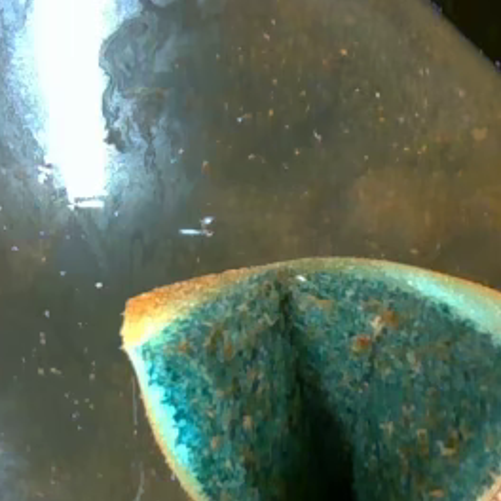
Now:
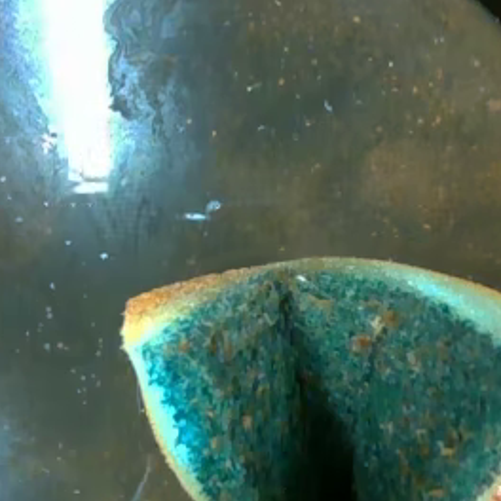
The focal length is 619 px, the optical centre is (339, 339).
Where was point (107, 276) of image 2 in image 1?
[101, 303]
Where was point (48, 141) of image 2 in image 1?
[43, 172]
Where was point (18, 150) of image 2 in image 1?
[13, 181]
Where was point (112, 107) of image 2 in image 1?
[107, 140]
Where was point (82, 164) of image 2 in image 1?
[77, 195]
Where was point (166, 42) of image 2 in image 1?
[158, 76]
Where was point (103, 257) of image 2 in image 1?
[98, 286]
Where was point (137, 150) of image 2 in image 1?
[131, 183]
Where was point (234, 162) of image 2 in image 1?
[225, 190]
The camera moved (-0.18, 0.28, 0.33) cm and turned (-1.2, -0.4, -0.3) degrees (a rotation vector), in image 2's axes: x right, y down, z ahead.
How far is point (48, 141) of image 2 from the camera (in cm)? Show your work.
Same point in image 1: (43, 172)
Lens distortion: small
Corrected for the turn = (43, 172) rotated by (1.2, 0.4, 0.3) degrees = (47, 157)
Disparity in y = 157 - 141 = 16 px
Pixels from centre = 157 - 339 = -182 px
Depth = (focal length * move down - pixels from centre * move ahead) / disparity = (619 * 0.28 - (-182) * 0.33) / 16 = (173.32 - (-60.06)) / 16 = 233.38 / 16 = 14.6 cm
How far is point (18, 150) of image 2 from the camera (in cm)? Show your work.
Same point in image 1: (13, 181)
Lens distortion: small
Corrected for the turn = (13, 181) rotated by (1.2, 0.4, 0.3) degrees = (18, 166)
Disparity in y = 166 - 150 = 16 px
Pixels from centre = 166 - 339 = -173 px
Depth = (focal length * move down - pixels from centre * move ahead) / disparity = (619 * 0.28 - (-173) * 0.33) / 16 = (173.32 - (-57.09)) / 16 = 230.41 / 16 = 14.4 cm
